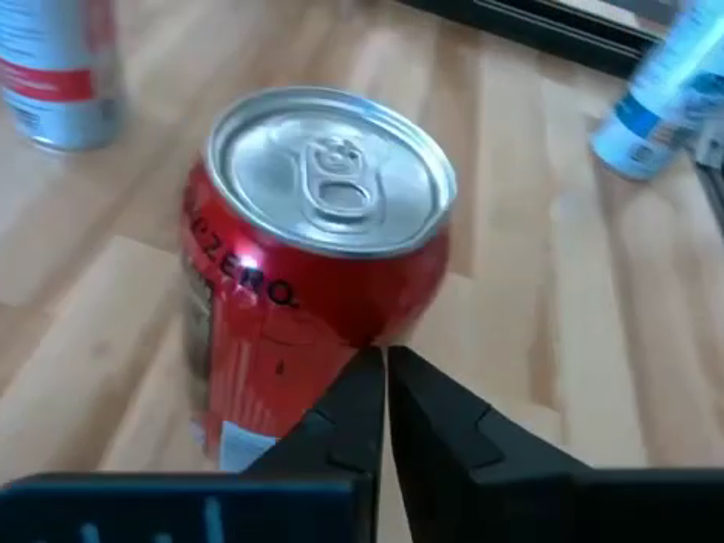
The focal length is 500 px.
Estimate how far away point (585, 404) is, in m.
0.237
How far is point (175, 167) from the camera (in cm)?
26.9
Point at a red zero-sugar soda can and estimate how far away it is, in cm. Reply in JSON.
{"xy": [322, 187], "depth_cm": 10.3}
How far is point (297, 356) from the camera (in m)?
0.108
